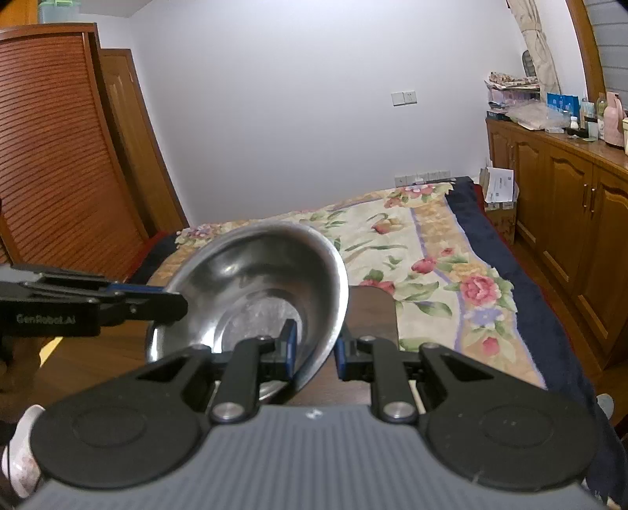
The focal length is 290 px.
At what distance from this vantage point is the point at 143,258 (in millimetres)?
1222

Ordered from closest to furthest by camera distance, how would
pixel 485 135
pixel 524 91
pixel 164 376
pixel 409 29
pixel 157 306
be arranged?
pixel 164 376, pixel 157 306, pixel 524 91, pixel 409 29, pixel 485 135

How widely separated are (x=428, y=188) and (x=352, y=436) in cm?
131.2

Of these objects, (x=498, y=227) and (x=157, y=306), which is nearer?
(x=157, y=306)

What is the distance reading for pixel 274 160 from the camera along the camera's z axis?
2044 mm

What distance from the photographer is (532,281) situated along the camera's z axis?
63.7 centimetres

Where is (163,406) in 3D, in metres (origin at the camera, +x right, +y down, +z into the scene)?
(-0.033, 0.032, 0.051)

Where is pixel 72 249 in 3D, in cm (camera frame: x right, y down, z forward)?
(-98.5, -3.9, 86.2)

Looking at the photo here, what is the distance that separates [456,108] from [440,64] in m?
0.33

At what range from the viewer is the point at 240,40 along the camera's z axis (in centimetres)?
157.9

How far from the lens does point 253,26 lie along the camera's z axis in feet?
4.96

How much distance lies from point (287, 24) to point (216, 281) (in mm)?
2076

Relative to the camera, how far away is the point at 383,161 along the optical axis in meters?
1.93

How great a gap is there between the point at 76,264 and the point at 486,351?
1381 mm

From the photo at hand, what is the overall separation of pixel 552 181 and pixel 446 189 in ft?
1.85

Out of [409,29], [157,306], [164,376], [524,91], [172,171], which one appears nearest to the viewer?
[164,376]

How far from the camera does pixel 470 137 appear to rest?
170.8 cm

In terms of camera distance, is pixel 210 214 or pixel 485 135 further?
pixel 210 214

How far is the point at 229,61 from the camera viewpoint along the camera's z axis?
65.86 inches

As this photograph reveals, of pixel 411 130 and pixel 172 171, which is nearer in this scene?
pixel 411 130

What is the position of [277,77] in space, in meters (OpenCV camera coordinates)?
(-0.270, -1.254, 1.712)

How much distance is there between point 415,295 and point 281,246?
0.61 meters

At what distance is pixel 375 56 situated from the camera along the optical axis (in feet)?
5.08
